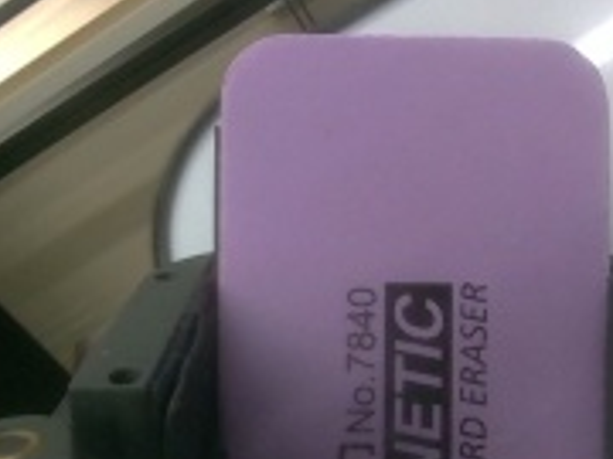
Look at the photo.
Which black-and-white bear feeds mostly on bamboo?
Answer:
The giant panda
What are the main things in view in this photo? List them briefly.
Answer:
purple eraser, dark gripper parts, white rounded surface, wood-look surface
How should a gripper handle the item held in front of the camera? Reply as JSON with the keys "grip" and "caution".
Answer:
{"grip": "hold it gently by its two opposite sides", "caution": "avoid squeezing hard enough to dent it"}
Between point (66, 28) and the rectangular purple foam eraser located at (413, 351), what's closest to the camera?
Answer:
the rectangular purple foam eraser located at (413, 351)
Depth of point (63, 260) from the viewer, in meters?
Answer:
1.461 m
how far is point (338, 90) from point (556, 120) in real life
Give it in meters.
Answer:
0.025 m
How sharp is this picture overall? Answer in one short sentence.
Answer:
The picture is somewhat soft and grainy, with a blurry background.
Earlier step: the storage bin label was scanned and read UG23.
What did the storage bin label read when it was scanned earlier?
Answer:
UG23
Say the depth of point (556, 120). Give it in meters.
Answer:
0.084 m
